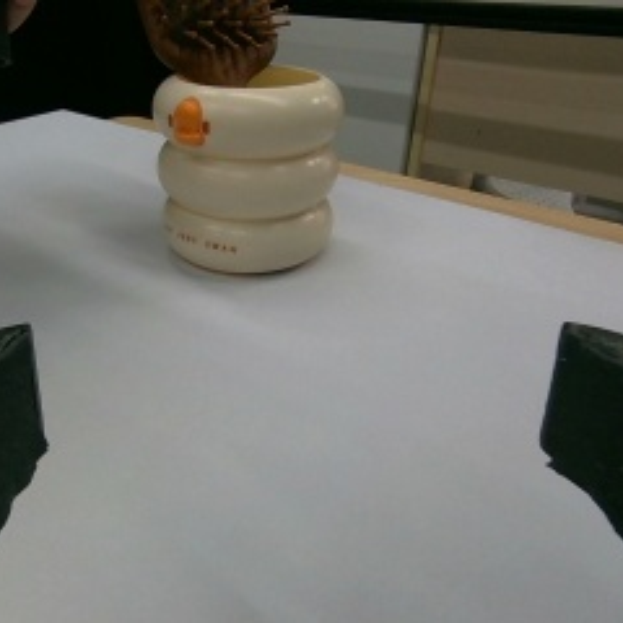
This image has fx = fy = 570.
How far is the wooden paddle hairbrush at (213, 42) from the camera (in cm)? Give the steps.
Actual size ≈ 6.9 cm
Opposite edges: (151, 42), (276, 42)
Size in the image = 276 − 151 = 125 px
Distance = focal length × actual size / size in the image = 570 × 6.9 / 125 = 31.5 cm
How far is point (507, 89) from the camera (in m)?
1.28
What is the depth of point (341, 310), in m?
0.29
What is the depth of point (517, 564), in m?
0.17
